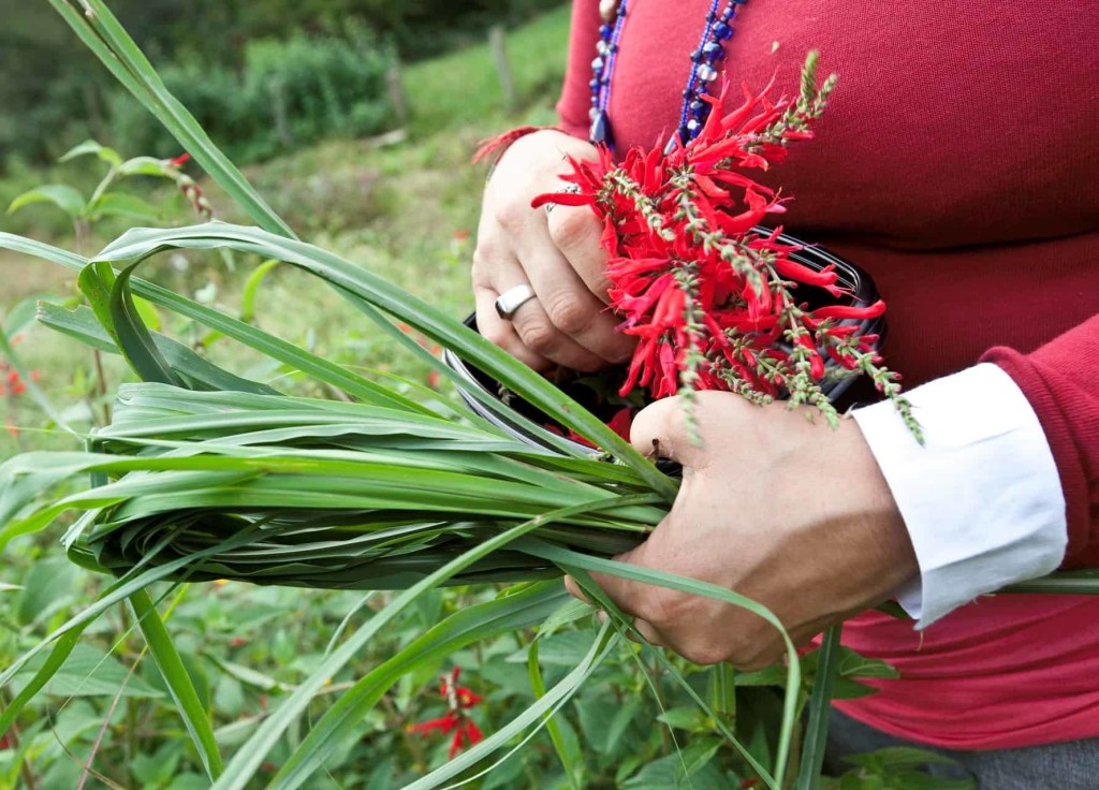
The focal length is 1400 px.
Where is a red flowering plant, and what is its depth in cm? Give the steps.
Pixel: (724, 264)
Opposite edges: (658, 145), (833, 422)
Apparent size = √((833 - 658)² + (422 - 145)²) = 328 px
True size ≈ 12.9 cm
Depth = focal length × true size / apparent size = 1400 × 12.9 / 328 = 55.1 cm
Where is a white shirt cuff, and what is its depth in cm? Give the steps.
Pixel: (969, 488)
Opposite edges: (954, 376), (982, 594)
Apparent size = √((982 - 954)² + (594 - 376)²) = 220 px
True size ≈ 8.4 cm
Depth = focal length × true size / apparent size = 1400 × 8.4 / 220 = 53.5 cm
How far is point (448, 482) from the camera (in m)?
0.538
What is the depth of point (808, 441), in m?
0.544
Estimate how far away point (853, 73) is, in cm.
63.2
